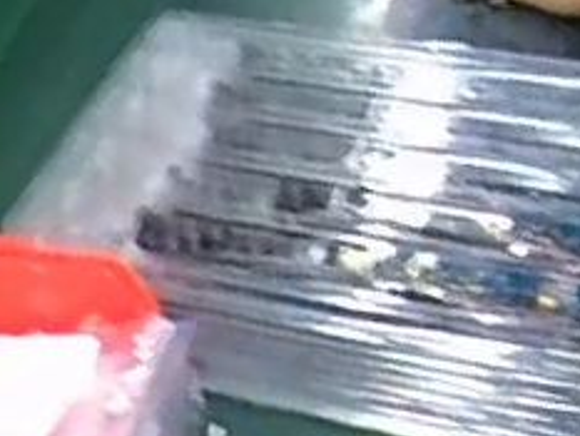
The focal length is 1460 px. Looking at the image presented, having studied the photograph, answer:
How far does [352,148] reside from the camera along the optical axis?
0.685 metres

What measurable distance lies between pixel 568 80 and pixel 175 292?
0.238m

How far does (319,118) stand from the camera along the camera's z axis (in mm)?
703

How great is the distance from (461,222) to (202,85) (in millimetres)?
167

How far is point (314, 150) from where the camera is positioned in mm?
684

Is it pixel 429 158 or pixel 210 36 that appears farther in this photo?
pixel 210 36

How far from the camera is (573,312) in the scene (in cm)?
59.5

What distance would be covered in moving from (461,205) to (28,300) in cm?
19.4

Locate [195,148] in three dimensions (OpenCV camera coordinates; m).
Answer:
(-0.045, -0.033, 0.693)

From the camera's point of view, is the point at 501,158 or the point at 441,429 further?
the point at 501,158

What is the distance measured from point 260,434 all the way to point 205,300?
0.204 feet

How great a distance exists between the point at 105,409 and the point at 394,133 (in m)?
0.215

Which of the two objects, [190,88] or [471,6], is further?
[471,6]

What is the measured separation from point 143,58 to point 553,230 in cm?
22.5

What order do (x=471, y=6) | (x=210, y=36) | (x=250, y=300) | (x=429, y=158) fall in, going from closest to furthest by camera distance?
1. (x=250, y=300)
2. (x=429, y=158)
3. (x=210, y=36)
4. (x=471, y=6)

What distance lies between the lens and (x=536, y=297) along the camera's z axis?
60.5 cm

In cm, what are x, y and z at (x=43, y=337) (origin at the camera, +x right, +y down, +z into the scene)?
(-10.4, 5.1, 61.5)

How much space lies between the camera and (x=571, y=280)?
613mm

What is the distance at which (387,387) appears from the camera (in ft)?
2.007

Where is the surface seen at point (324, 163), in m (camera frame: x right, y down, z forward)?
(0.016, -0.025, 0.674)

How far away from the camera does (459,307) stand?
59.9cm

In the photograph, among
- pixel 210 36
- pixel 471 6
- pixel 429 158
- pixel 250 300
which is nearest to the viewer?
pixel 250 300

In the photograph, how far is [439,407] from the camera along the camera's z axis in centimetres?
61.1
